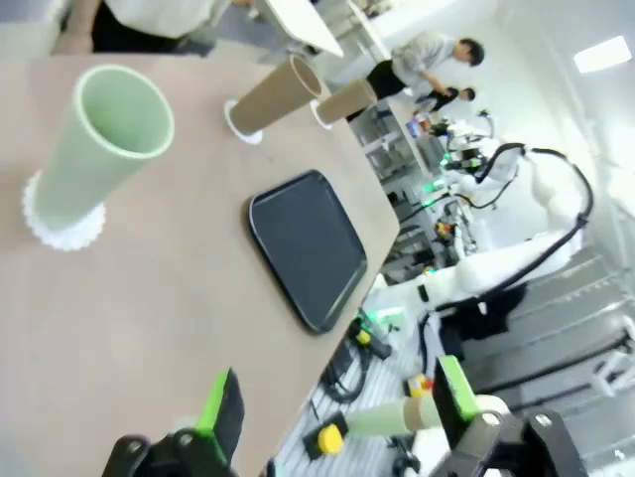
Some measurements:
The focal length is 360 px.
Prompt: How much distance separates the camera from the point at 244,40?
A: 2.75 meters B: 3.98 meters
Response: A

Prompt: Guess how far the point at 519,209 is from the lens.
A: 6.57 meters B: 4.18 meters
Response: B

Prompt: I'd like the distance from the camera to the point at 545,81.
A: 5.43 meters B: 2.27 meters C: 1.47 meters D: 3.51 meters
Response: D

Prompt: The point at 347,27: less than 2.3 meters from camera?
A: No B: Yes
Response: A

Prompt: How far would I have to move to get from the point at 519,209 to the point at 338,13 in a straight line?
A: 0.68 meters B: 7.16 meters C: 1.49 meters D: 3.27 meters
Response: D

